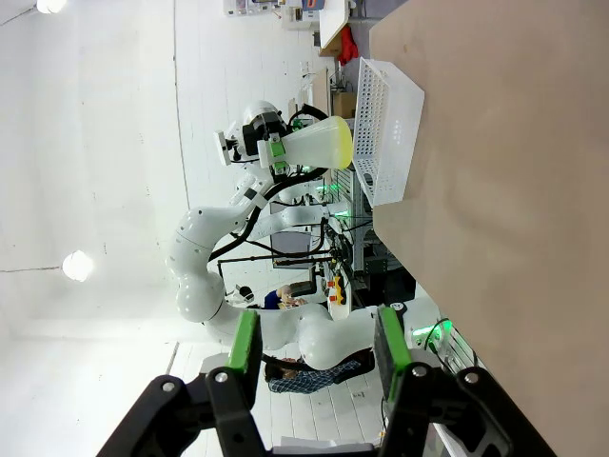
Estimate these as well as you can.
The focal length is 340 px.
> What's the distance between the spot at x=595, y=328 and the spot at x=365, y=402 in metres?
around 2.762 metres
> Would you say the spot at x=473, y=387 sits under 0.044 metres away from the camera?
no
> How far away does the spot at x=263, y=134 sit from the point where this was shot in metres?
around 0.665 metres
